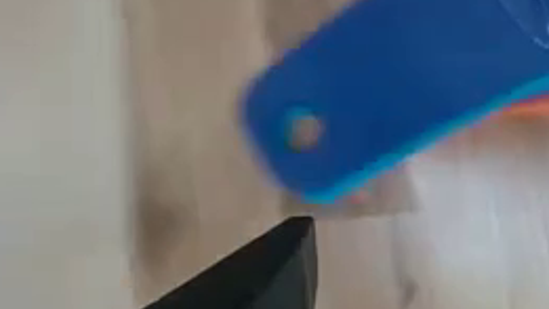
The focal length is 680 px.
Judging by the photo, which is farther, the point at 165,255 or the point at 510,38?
the point at 165,255

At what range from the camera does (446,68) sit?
0.133 meters

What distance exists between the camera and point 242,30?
21.1 cm

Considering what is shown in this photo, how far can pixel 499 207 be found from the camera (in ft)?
0.648

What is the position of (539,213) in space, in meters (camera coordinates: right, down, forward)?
(0.079, 0.018, 0.196)

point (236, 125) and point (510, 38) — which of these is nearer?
point (510, 38)

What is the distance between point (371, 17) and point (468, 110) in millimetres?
27

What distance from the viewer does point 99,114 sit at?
21.2cm

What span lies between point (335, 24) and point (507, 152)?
3.38 inches

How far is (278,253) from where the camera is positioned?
3.63 inches

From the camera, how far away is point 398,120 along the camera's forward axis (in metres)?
0.136

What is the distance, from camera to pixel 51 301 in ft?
0.676

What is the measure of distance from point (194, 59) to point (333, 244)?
6.8cm

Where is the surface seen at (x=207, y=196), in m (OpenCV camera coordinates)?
(-0.018, 0.012, 0.206)

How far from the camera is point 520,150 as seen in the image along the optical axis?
0.199m

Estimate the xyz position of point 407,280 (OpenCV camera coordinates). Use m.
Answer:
(0.039, 0.037, 0.197)

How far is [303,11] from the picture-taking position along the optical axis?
21.0 cm

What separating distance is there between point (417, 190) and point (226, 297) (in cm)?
13.0
